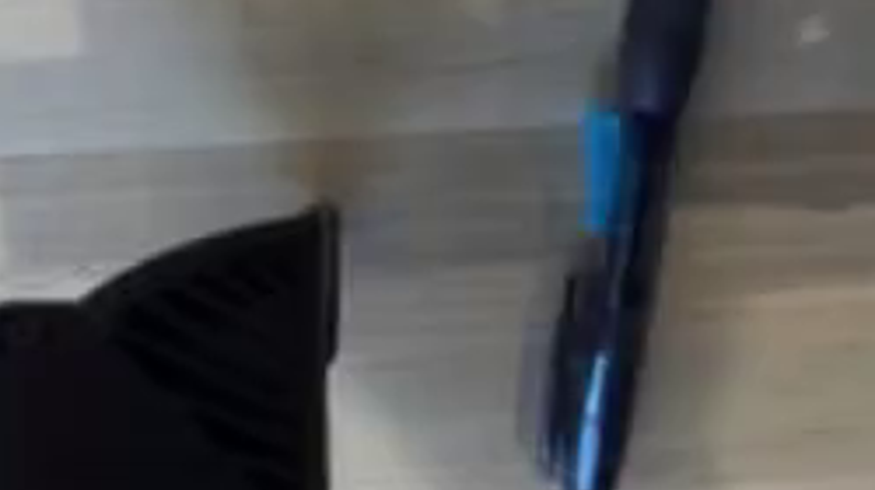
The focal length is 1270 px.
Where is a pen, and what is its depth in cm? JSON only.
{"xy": [607, 309], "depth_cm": 21.2}
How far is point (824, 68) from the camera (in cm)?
20.0
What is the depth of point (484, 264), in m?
0.21
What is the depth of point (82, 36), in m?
0.18
